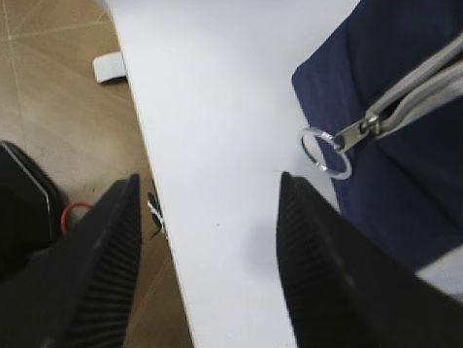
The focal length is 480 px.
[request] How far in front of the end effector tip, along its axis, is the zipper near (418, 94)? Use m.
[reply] 0.039
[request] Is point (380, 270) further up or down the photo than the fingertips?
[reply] down
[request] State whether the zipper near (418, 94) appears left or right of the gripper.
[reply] right
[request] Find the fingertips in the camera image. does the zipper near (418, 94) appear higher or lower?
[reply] higher
